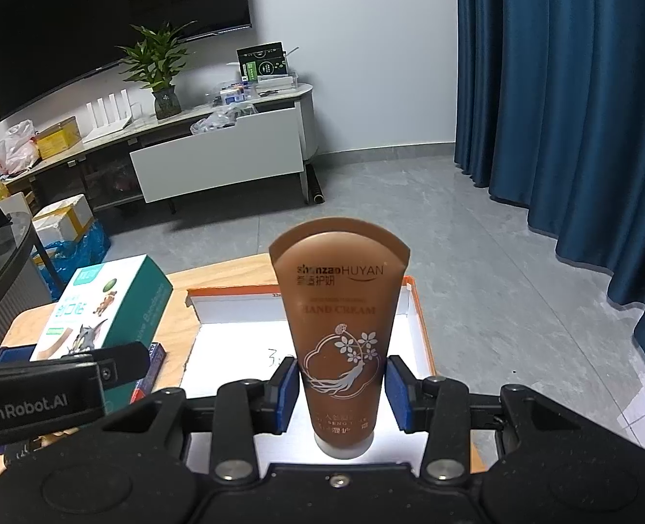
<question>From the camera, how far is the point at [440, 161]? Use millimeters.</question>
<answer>I'd estimate 1644 millimeters.</answer>
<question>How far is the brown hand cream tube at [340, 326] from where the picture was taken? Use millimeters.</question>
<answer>Approximately 125 millimeters.</answer>
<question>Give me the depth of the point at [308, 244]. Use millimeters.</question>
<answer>Roughly 119 millimeters.</answer>
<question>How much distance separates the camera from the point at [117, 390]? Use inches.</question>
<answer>4.7 inches, roughly.</answer>
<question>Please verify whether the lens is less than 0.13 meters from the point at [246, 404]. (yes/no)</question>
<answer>Yes.</answer>
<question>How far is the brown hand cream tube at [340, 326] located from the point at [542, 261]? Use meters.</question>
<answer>Close to 1.089 meters.</answer>
